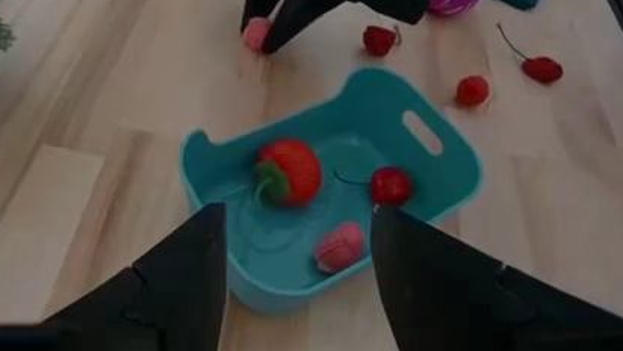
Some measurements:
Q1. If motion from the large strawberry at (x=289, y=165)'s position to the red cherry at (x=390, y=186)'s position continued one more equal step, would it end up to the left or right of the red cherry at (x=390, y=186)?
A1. right

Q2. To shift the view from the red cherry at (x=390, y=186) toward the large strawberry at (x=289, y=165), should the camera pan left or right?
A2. left

